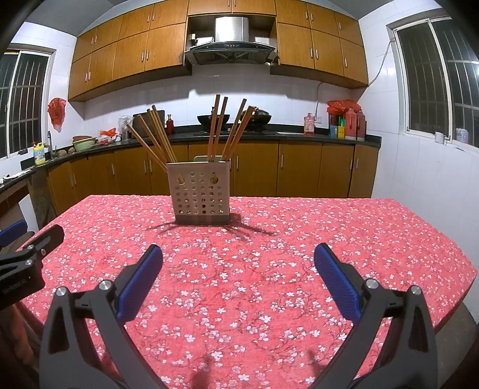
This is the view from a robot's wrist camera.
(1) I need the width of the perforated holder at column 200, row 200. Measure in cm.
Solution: Just about 12.8 cm.
